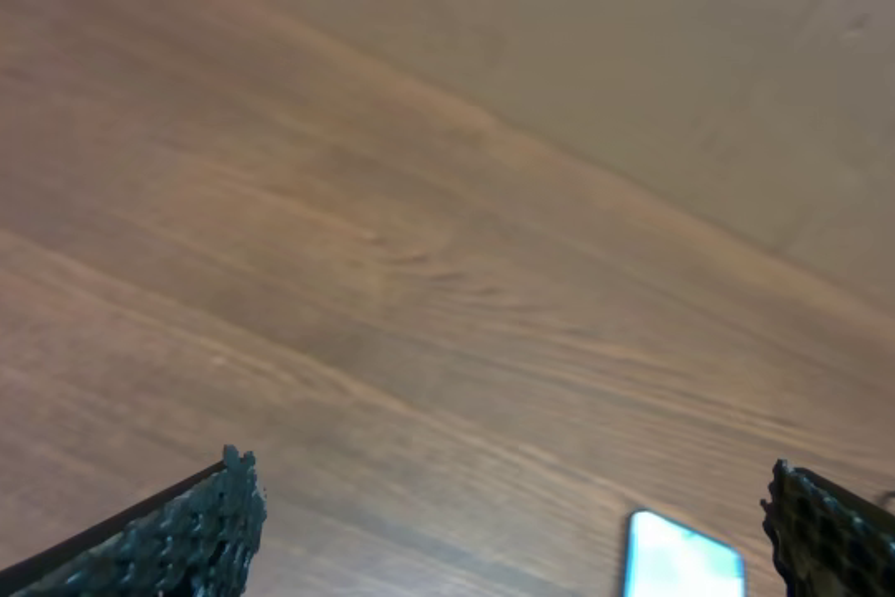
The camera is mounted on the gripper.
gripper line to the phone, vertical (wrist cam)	down: 8 inches
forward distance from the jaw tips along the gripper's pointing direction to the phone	6 inches
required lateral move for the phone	right
